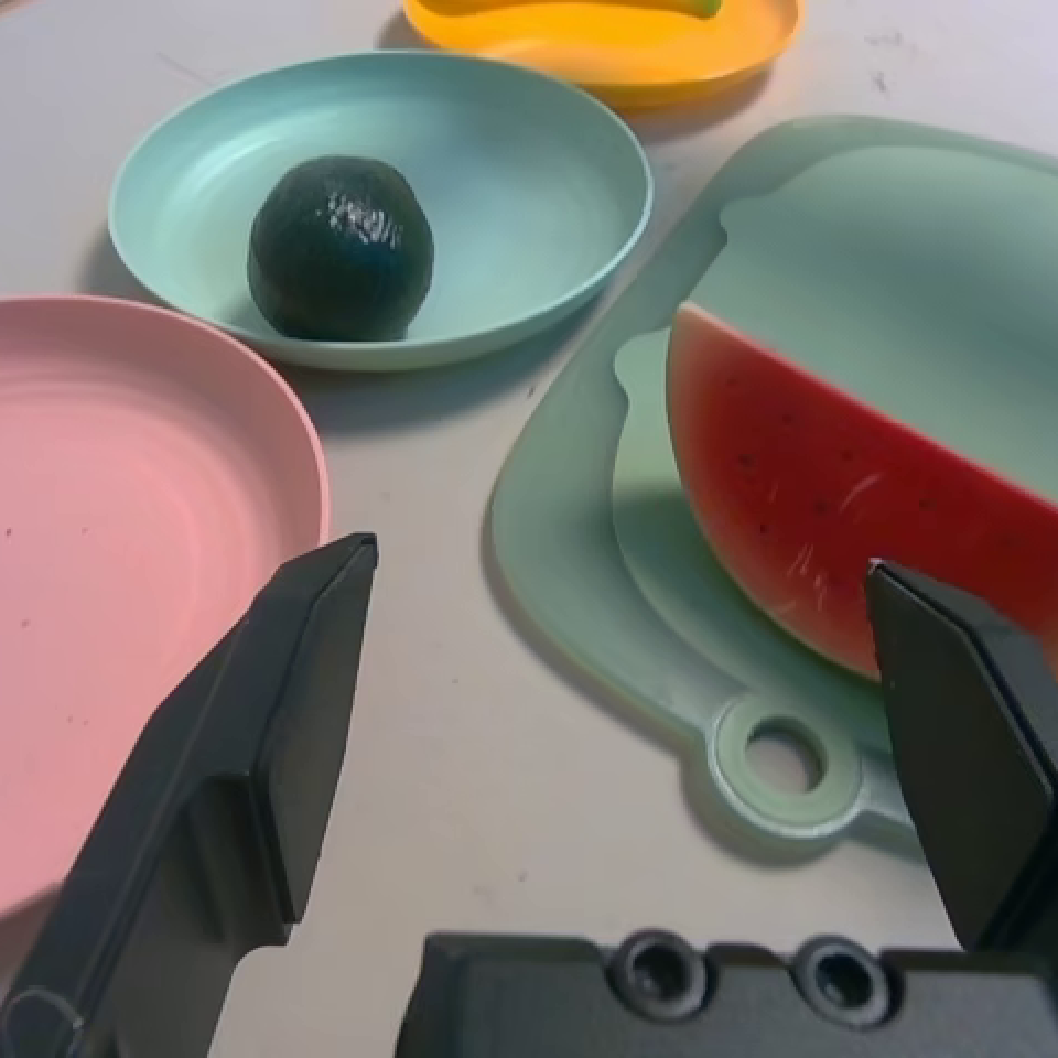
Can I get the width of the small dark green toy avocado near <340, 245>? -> 0.056m
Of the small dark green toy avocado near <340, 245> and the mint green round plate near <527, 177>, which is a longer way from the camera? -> The mint green round plate
